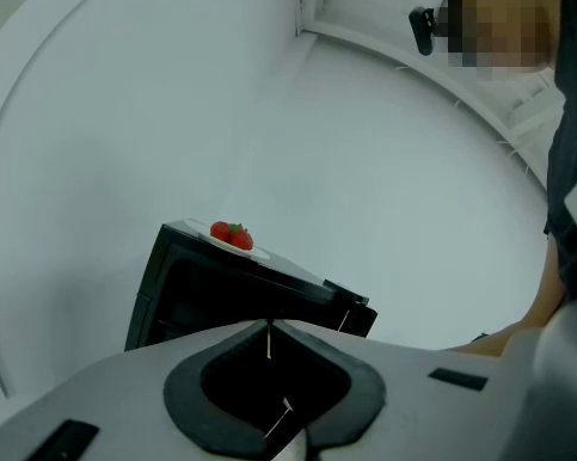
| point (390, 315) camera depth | 960 mm |
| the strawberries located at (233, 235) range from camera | 258 mm |
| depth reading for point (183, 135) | 602 mm |
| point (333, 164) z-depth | 1010 mm |
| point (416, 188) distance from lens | 1015 mm |
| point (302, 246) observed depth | 971 mm |
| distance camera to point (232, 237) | 257 mm |
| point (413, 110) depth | 1061 mm |
